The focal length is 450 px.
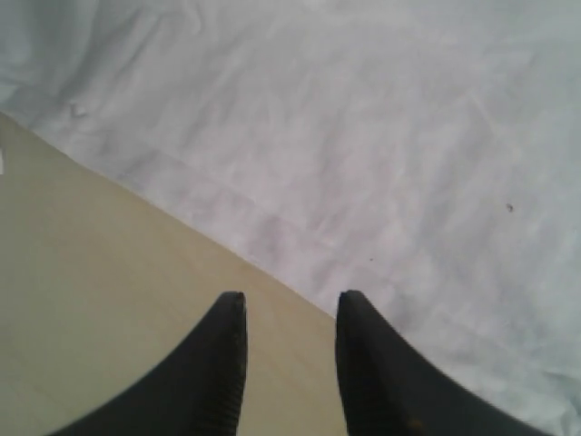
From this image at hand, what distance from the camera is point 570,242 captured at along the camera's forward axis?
19.2 cm

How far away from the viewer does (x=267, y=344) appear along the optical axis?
0.23 metres

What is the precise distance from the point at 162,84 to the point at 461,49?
138 millimetres

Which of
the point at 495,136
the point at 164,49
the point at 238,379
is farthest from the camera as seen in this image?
the point at 164,49

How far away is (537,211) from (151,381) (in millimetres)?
177

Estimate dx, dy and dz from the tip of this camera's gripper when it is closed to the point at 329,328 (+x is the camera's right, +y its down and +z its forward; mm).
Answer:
(18, 28, 98)

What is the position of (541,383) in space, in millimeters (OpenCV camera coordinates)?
(112, 81, 200)

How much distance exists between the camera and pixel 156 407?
6.7cm

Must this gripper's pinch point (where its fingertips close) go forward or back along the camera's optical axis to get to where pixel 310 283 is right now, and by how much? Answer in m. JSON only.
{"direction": "forward", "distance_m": 0.097}

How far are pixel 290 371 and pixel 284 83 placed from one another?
141mm

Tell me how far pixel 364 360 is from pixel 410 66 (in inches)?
5.75

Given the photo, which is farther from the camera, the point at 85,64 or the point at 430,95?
the point at 85,64

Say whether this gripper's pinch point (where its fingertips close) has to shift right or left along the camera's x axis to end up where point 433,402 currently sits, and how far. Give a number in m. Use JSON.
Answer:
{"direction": "right", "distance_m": 0.020}

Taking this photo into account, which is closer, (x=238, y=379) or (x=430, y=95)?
(x=238, y=379)

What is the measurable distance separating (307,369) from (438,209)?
101 mm

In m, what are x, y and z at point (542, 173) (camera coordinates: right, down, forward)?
(0.107, -0.012, 0.191)

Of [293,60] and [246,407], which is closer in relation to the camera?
[293,60]

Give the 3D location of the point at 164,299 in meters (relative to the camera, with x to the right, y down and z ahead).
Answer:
(-0.065, 0.051, 0.234)

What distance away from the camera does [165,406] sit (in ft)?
0.22

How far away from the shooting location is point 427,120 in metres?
0.20

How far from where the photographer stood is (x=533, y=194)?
0.632 ft

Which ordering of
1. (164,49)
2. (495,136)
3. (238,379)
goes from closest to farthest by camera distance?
(238,379) < (495,136) < (164,49)

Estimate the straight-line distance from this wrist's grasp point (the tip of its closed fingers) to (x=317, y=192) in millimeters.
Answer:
100

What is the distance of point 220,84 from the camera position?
0.21 metres

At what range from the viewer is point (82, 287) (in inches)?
9.54

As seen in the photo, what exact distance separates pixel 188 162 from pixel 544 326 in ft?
0.59

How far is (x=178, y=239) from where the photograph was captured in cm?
22.8
